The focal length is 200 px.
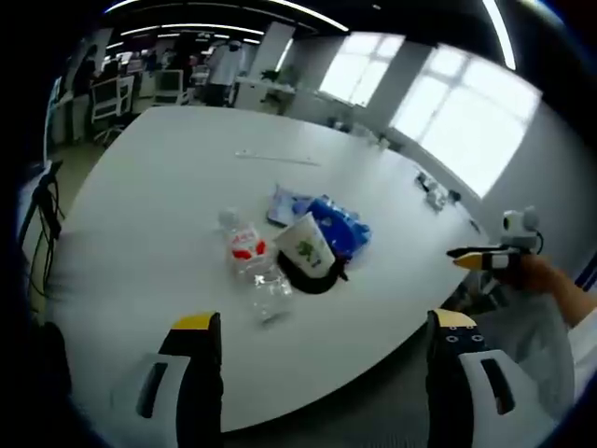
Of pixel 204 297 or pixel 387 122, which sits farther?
pixel 387 122

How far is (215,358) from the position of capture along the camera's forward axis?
0.219 ft

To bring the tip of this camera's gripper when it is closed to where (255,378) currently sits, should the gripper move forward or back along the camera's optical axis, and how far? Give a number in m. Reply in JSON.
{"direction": "forward", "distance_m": 0.049}

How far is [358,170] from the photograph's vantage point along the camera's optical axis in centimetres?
78.9

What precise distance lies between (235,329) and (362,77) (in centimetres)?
411.7

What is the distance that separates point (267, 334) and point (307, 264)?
113 millimetres

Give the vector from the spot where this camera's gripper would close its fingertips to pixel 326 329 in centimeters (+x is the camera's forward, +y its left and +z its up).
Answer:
(13.5, -1.5, -9.1)

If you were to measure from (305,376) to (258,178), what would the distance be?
423mm

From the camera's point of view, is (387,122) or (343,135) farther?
(387,122)

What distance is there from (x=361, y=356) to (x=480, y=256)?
0.239 m

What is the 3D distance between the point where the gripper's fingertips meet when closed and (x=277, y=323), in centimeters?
14.5

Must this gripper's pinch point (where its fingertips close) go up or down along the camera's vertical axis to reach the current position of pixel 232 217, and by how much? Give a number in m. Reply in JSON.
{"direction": "up", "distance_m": 0.070}

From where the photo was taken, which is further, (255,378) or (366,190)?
(366,190)

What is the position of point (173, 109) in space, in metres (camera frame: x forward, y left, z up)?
(0.606, 0.678, 0.562)

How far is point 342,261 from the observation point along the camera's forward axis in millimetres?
353

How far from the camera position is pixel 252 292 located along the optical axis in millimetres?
252

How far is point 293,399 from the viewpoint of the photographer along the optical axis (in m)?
0.169

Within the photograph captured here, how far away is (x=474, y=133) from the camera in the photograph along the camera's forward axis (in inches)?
67.49

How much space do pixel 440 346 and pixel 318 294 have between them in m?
0.241

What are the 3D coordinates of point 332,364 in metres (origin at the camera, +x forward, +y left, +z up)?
(0.221, -0.019, -0.179)

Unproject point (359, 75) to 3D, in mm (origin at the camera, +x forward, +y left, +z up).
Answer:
(2889, -792, 2976)

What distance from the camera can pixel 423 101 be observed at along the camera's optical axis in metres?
2.161

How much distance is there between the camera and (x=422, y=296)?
1.272ft

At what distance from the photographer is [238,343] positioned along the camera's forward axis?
19.7 centimetres

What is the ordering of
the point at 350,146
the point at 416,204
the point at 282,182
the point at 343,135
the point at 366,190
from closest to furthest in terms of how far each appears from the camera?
the point at 282,182, the point at 366,190, the point at 416,204, the point at 350,146, the point at 343,135

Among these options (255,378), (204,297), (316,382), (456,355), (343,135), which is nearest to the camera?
(456,355)

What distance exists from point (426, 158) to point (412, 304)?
254.2 cm
